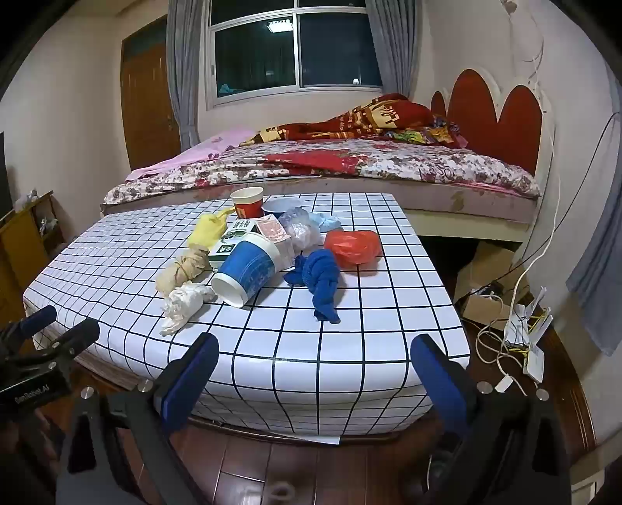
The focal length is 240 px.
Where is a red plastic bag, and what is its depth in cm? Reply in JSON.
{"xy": [357, 248], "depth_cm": 31.0}
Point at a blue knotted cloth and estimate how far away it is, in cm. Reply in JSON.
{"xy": [318, 270], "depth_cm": 28.7}
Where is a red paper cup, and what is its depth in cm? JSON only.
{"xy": [249, 199], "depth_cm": 43.9}
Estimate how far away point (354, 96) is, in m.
1.696
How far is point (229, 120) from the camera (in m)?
1.840
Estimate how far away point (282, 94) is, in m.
1.716
